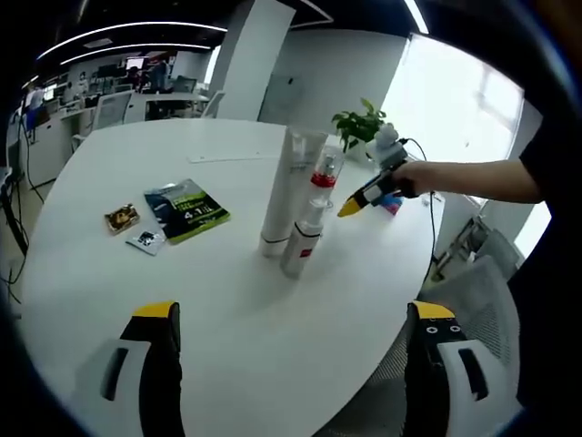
Estimate the camera's range to the green packet at (186, 211). Measure in m. Answer in JSON.
Answer:
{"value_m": 0.293}
Identify whichever of the red collar at (322, 178) and the point at (257, 346) lies farther from the camera. Answer in JSON.
Answer:
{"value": "red collar at (322, 178)"}
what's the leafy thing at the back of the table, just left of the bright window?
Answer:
a green plant
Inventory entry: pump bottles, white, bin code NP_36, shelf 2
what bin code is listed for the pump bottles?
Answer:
NP_36
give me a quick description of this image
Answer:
A wide-angle view of an office with a white table holding packets, bottles and a plant, gripper jaws at the bottom, and a person's arm on the right holding a yellow-tipped device.
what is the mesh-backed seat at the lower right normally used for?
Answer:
It's an office chair, used for sitting at a desk or table.
